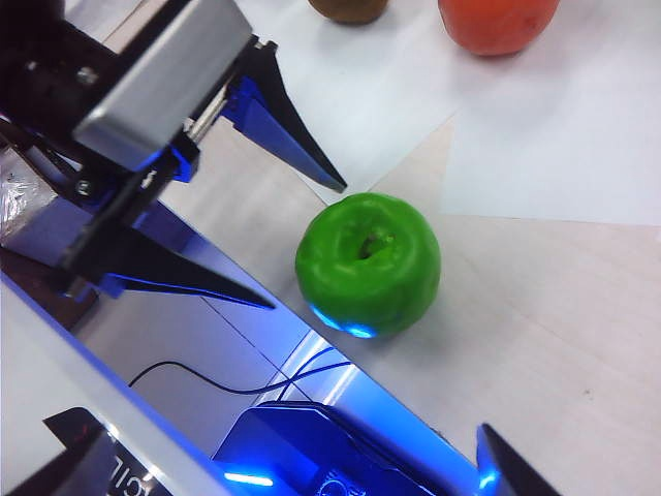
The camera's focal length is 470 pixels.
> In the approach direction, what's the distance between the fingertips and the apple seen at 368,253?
15 centimeters
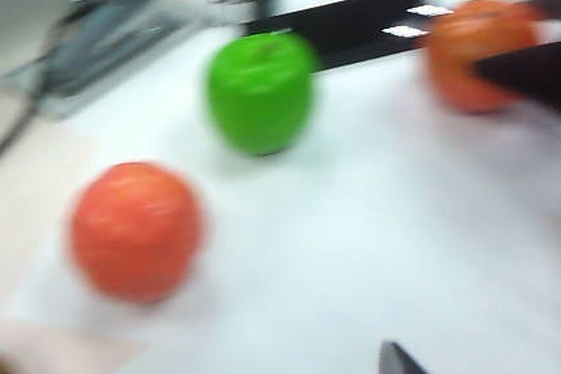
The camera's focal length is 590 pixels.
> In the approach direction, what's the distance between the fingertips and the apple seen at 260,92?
26 centimeters
